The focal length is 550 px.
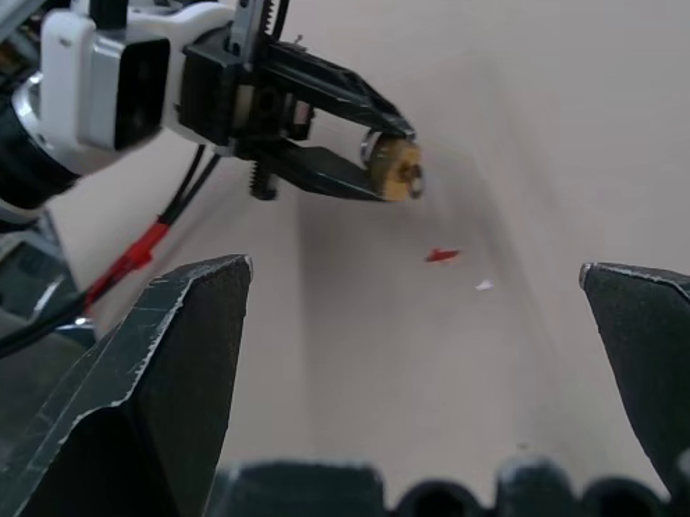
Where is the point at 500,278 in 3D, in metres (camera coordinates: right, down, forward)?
(0.063, 0.008, 0.221)

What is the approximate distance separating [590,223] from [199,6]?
19.3cm

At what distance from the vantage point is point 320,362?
0.805 feet

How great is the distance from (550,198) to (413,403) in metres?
0.103

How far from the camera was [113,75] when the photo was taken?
0.198m

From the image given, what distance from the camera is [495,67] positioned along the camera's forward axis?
294 mm

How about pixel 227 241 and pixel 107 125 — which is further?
pixel 227 241

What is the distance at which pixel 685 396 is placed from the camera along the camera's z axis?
7.1cm

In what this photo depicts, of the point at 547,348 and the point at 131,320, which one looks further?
the point at 547,348

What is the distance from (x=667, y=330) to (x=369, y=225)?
20.7cm

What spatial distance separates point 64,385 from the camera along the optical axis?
0.204 feet

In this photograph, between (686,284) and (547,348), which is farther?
(547,348)

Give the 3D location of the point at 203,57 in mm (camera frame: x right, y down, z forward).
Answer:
(-58, -83, 227)

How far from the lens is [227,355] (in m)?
0.090

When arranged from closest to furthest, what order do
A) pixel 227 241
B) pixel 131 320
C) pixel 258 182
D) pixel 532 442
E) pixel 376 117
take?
pixel 131 320 → pixel 532 442 → pixel 376 117 → pixel 258 182 → pixel 227 241

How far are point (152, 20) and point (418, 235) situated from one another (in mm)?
146

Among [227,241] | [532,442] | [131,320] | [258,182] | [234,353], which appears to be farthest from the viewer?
[227,241]

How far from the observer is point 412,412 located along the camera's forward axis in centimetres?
20.8

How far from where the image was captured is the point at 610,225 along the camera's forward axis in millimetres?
206

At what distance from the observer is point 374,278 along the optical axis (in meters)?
0.256

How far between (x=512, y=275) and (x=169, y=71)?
0.546 ft

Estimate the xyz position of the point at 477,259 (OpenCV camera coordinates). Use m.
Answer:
(0.057, 0.000, 0.232)

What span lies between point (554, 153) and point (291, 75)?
0.393 feet
